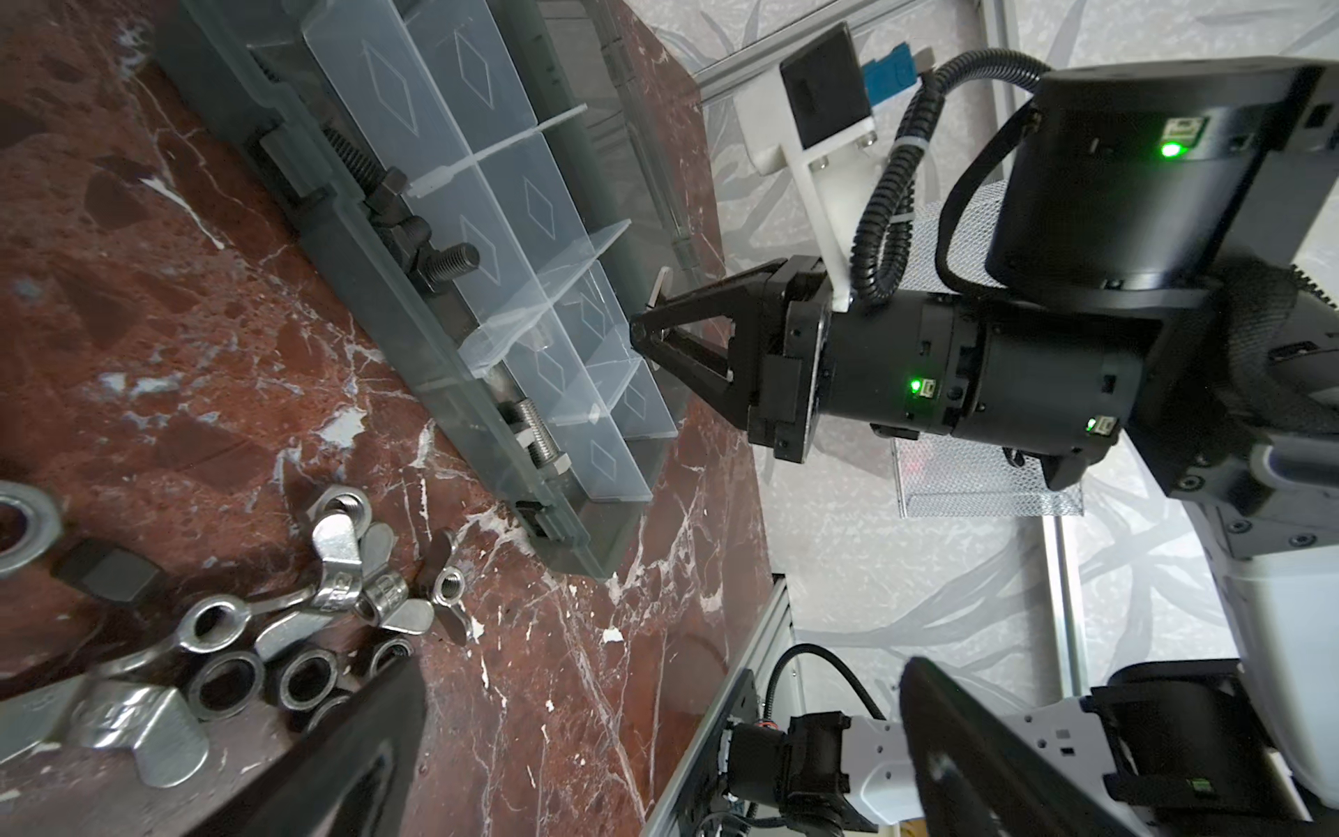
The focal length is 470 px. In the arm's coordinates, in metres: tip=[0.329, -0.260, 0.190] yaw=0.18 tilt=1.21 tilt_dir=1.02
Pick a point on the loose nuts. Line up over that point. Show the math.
Loose nuts: at (326, 579)
Spot straight below the gripper: (255, 638)
Error right in the picture ≈ 0.015 m
Error up in the picture ≈ 0.020 m
Picture right, in the arm's axes = (cos(yaw), sin(yaw)) = (cos(0.18), sin(0.18)) = (0.984, 0.179)
Picture up, in the arm's axes = (-sin(yaw), cos(yaw)) = (-0.179, 0.984)
Move = error right × picture right + error up × picture up = 0.015 × (0.984, 0.179) + 0.020 × (-0.179, 0.984) = (0.011, 0.022) m
Goal = tip + move = (0.329, -0.260) + (0.011, 0.022) = (0.340, -0.238) m
Distance to move = √(0.011² + 0.022²) = 0.025 m
Lined up to begin with (within 0.02 m)? 0.025 ≥ 0.02, so no
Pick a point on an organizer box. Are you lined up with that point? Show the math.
Organizer box: at (405, 319)
Spot straight below the gripper: (255, 638)
Error right in the picture ≈ 0.015 m
Error up in the picture ≈ 0.119 m
Picture right, in the arm's axes = (cos(yaw), sin(yaw)) = (cos(0.18), sin(0.18)) = (0.984, 0.179)
Picture up, in the arm's axes = (-sin(yaw), cos(yaw)) = (-0.179, 0.984)
Move = error right × picture right + error up × picture up = 0.015 × (0.984, 0.179) + 0.119 × (-0.179, 0.984) = (-0.007, 0.120) m
Goal = tip + move = (0.329, -0.260) + (-0.007, 0.120) = (0.322, -0.140) m
Distance to move = √((-0.007)² + 0.120²) = 0.120 m
Lined up (within 0.02 m)? 0.120 ≥ 0.02, so no
